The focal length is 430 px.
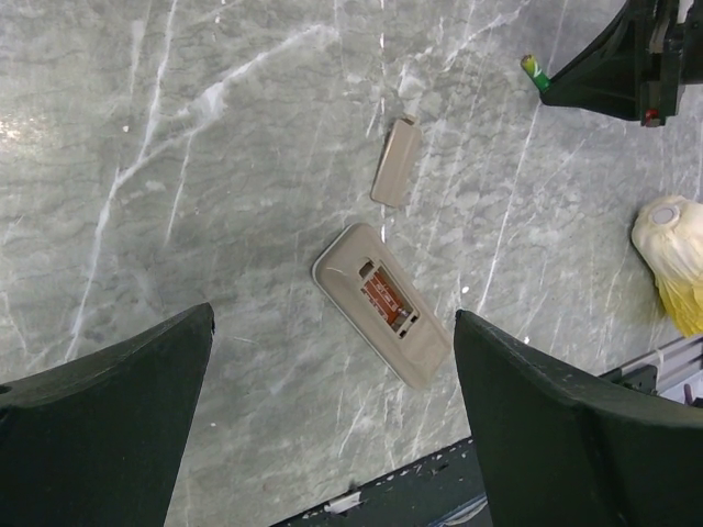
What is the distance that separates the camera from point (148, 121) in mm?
210

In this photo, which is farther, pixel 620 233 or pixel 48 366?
pixel 620 233

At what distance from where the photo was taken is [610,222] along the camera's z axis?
0.473m

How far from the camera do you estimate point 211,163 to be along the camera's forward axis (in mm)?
229

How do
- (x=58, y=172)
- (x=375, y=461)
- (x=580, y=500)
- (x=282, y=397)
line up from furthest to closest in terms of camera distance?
(x=375, y=461) > (x=282, y=397) > (x=58, y=172) > (x=580, y=500)

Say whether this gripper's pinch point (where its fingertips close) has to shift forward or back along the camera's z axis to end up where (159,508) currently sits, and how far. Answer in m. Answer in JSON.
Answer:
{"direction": "back", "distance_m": 0.040}

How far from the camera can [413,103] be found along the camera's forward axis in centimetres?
30.0

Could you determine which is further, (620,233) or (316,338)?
(620,233)

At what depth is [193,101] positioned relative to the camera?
0.724 ft

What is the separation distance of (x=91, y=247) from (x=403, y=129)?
0.199m

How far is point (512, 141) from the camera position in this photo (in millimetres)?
364

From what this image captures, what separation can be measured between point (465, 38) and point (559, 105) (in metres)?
0.115

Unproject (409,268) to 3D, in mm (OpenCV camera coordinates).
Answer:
(43, 2, 316)

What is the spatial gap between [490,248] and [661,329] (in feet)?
1.308

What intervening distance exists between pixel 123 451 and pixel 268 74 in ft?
0.690

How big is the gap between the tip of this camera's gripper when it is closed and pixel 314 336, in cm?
13.3

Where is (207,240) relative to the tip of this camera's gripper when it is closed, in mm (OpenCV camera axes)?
(-72, -31, 84)

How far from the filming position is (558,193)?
1.349 feet

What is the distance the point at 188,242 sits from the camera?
0.227 meters

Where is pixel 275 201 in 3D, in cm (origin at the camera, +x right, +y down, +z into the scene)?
(-4.4, -3.8, 25.2)

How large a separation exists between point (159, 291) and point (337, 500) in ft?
0.645

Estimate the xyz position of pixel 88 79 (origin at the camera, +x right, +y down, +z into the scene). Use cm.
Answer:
(-12.0, -8.5, 19.4)

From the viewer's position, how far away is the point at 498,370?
106 millimetres

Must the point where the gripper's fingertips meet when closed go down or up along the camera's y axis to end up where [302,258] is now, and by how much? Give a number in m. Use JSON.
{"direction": "up", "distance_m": 0.022}

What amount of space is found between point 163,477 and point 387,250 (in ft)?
0.648

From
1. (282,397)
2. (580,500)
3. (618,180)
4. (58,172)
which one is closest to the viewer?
(580,500)
